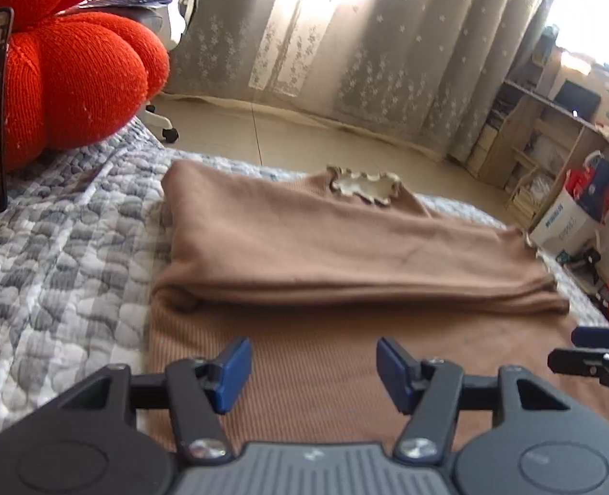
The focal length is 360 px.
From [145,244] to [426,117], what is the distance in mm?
2217

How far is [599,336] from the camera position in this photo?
0.21 meters

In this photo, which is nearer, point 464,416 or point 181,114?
point 464,416

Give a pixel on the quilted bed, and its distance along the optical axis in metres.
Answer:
(44,286), 0.163 metres

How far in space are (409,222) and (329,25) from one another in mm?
1758

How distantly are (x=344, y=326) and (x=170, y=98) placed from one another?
73.57 inches

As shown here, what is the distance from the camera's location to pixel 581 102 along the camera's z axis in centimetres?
164.6

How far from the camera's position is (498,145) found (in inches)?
80.69

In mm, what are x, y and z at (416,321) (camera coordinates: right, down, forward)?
(74, 49, 228)

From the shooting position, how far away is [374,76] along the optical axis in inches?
72.78

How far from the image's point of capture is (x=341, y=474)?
5.2 centimetres

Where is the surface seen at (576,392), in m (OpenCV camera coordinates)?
(0.213, 0.112, 0.206)

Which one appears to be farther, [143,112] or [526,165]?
[526,165]

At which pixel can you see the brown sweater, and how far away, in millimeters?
(347, 252), 260 millimeters

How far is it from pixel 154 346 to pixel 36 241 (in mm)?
130

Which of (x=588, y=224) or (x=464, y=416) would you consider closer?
(x=464, y=416)

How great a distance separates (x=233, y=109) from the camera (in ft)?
5.92

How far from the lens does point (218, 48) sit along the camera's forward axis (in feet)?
5.29

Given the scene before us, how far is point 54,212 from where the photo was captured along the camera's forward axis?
21.9 centimetres
